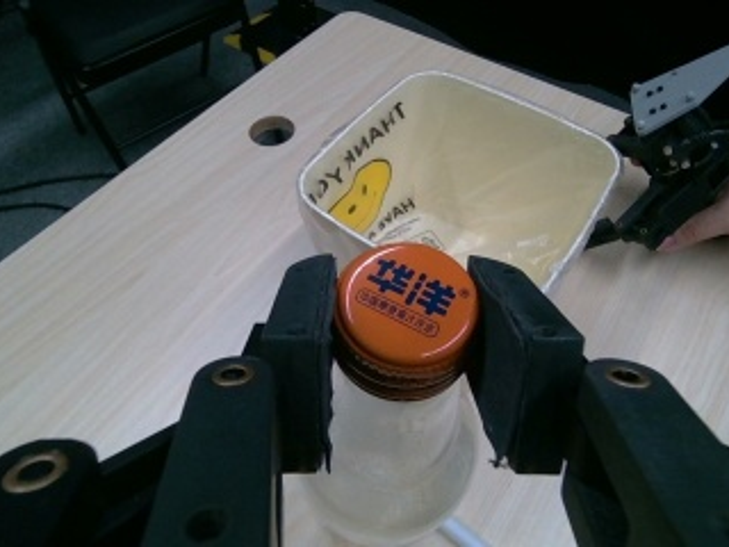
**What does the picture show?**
A black robotic gripper holds a clear bottle by its orange cap over a light wood table, with a plastic-lined container behind it and another gripper at the right.

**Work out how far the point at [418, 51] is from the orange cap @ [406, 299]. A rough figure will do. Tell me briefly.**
Best guess: 0.60 meters.

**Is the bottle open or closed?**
Closed

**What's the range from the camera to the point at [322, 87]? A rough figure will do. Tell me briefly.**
Estimated at 0.58 meters.

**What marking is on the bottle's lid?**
Dark blue Chinese characters

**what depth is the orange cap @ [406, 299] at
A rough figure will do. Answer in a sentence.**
The depth is 0.09 meters.

